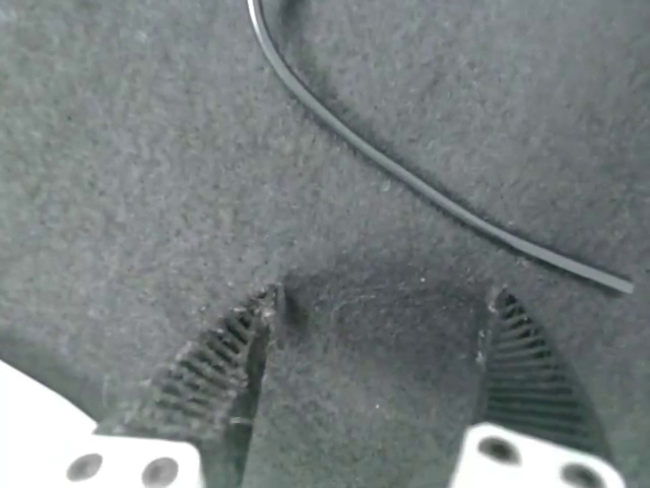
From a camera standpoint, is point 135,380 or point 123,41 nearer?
point 123,41

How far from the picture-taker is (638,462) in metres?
0.13

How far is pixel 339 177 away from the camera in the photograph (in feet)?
0.39

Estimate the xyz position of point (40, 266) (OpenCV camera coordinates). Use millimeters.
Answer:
(-76, 8, 127)

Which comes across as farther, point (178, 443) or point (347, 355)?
point (347, 355)

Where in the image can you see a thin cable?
[406, 178]

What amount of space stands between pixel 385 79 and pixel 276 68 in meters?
0.03

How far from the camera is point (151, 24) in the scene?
0.11 m

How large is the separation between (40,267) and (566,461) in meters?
0.13

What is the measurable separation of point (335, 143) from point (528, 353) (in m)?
0.07

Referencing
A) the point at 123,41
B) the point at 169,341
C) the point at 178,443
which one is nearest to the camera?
the point at 178,443

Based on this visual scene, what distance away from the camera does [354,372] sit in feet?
0.43

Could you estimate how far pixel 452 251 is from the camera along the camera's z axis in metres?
0.12

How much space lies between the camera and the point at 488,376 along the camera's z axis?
0.10 m

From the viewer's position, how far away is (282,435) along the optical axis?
0.14 meters

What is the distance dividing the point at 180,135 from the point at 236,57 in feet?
0.08

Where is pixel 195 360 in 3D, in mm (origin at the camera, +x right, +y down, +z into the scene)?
(-25, 25, 95)

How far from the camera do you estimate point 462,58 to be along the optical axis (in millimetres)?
111
